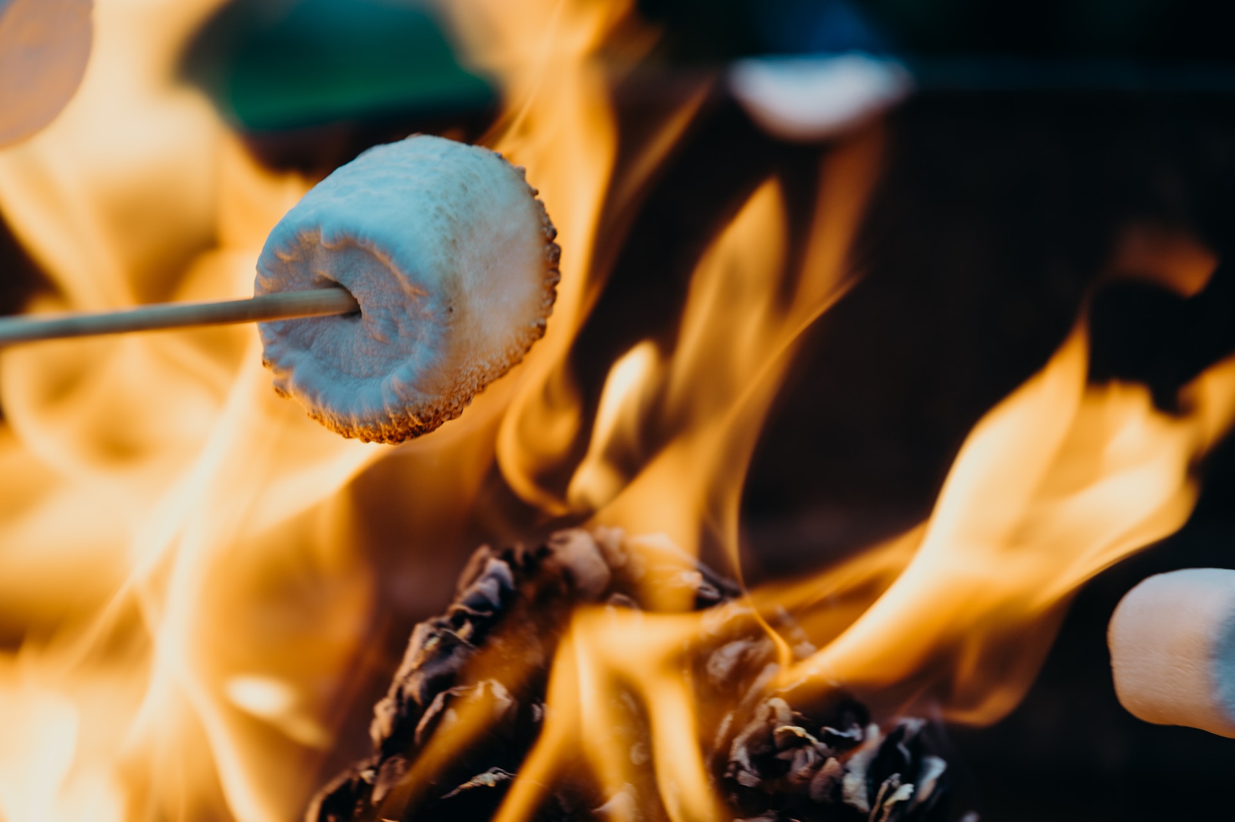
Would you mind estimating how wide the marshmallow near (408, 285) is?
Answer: 2.7 cm
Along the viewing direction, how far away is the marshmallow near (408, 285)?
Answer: 12.3 cm
